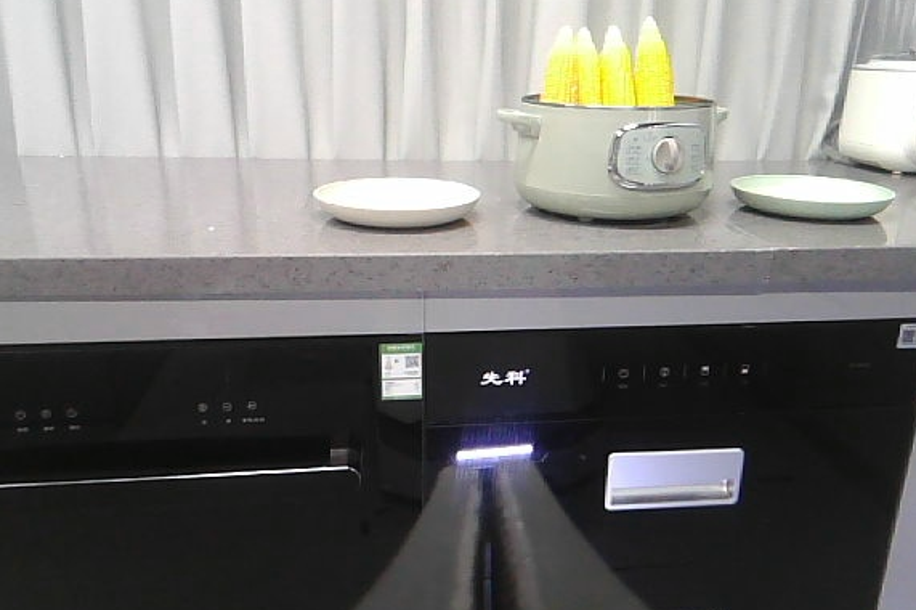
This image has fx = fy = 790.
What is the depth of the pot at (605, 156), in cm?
92.4
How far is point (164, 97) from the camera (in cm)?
134.1
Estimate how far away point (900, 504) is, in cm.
99.0
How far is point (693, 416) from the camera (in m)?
0.91
